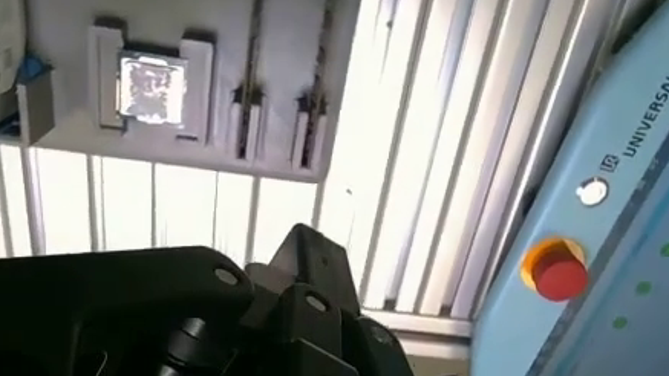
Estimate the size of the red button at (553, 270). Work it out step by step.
Actual size ≈ 3.1 cm
Edge pixels: (540, 257), (578, 295)
Apparent size = sqrt((578 - 540)^2 + (295 - 257)^2) = 54 px
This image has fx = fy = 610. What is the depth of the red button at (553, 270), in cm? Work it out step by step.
Depth = focal length * actual size / apparent size = 610 * 3.1 / 54 = 35.0 cm
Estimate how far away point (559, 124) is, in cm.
35.1
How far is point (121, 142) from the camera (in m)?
0.350
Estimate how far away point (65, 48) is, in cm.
32.3
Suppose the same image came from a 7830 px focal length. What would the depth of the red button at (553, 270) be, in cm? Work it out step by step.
Depth = focal length * actual size / apparent size = 7830 * 3.1 / 54 = 449.5 cm
